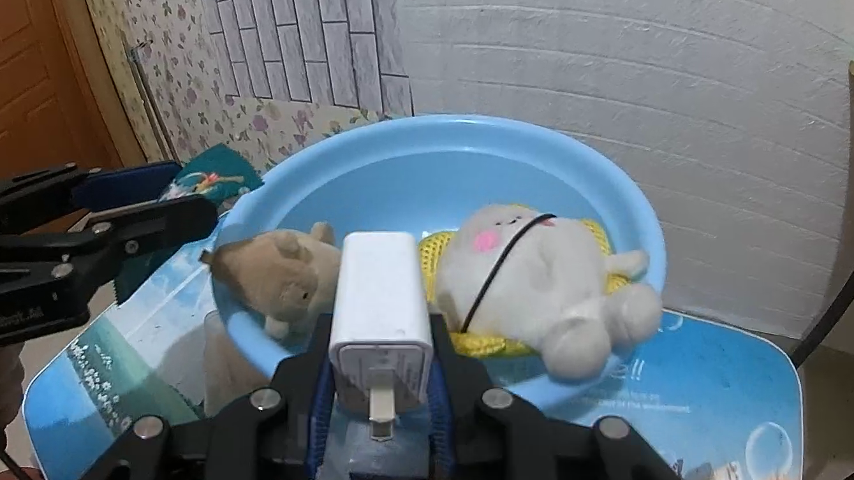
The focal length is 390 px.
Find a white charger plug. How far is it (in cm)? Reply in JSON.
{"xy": [380, 337], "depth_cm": 9.3}
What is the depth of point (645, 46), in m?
0.485
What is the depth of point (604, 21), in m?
0.503
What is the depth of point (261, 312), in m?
0.161
